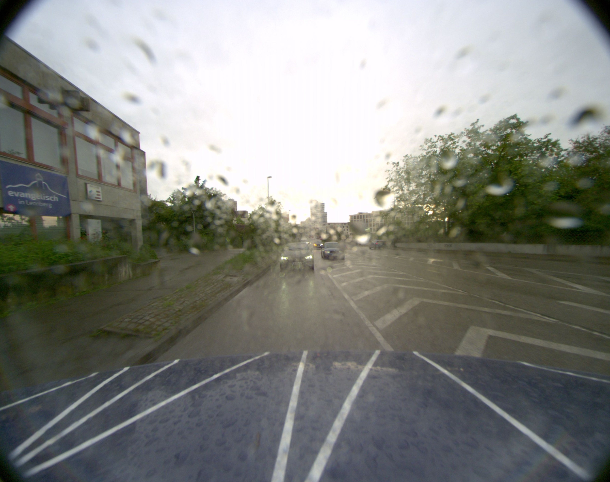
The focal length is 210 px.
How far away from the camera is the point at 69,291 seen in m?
5.35

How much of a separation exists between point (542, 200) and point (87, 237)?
94.5 ft

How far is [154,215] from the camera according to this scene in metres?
28.3

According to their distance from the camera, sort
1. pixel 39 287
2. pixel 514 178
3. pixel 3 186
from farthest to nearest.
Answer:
pixel 514 178 → pixel 3 186 → pixel 39 287

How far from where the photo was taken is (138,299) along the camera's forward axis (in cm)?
573

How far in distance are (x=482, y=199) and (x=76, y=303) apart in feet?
79.7

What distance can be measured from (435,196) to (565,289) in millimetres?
24811

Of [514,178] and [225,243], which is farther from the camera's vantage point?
[225,243]

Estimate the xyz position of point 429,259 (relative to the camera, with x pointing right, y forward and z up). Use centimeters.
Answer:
(944, 1640, -123)

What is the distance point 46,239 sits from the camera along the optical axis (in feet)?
20.9

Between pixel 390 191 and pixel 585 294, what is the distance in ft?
108

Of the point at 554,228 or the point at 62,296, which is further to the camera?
the point at 554,228

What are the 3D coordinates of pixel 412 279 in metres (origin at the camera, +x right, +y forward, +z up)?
(4.26, 8.60, -1.42)

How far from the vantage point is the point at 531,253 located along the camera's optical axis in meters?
15.7

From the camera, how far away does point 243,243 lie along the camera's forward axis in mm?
48425

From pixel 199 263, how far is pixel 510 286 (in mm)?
14196

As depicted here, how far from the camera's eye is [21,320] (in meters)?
4.21

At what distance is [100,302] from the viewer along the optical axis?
5.47m

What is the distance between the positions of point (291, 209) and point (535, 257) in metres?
50.5

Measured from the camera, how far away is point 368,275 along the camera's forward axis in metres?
9.92

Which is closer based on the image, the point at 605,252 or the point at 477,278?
the point at 477,278

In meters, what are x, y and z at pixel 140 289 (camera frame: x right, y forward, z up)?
(-5.17, 6.70, -1.44)

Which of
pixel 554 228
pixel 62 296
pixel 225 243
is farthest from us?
pixel 225 243
